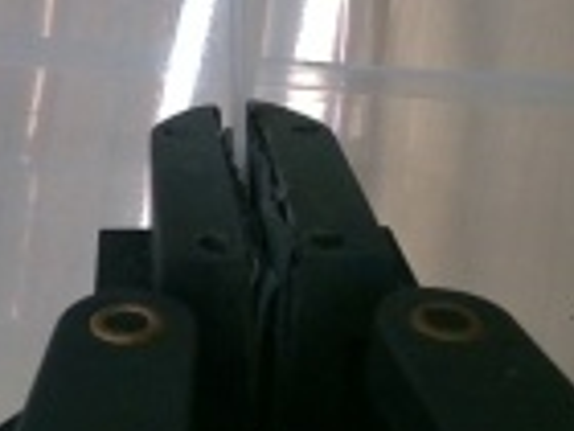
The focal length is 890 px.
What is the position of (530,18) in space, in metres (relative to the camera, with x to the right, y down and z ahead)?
(0.072, -0.060, 0.279)

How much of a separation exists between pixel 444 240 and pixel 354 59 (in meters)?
0.062

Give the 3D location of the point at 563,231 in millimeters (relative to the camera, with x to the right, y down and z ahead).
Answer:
(80, 4, 280)

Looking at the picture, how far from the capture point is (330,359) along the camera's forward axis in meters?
0.084

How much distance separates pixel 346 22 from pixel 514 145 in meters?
0.063

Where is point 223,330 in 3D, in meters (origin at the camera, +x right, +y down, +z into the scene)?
(-0.006, 0.011, 0.084)

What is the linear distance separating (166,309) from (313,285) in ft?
0.046

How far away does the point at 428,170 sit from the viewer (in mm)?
285

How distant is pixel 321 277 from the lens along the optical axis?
0.270 ft

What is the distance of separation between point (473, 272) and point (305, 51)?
8.5cm

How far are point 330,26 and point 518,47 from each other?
0.056 meters

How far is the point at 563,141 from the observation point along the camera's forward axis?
0.917 ft

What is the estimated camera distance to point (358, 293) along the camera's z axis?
3.27 inches

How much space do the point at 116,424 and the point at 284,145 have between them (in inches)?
1.98

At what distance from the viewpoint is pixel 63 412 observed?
64mm

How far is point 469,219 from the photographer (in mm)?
284

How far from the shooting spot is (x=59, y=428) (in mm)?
62

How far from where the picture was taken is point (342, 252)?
0.083m
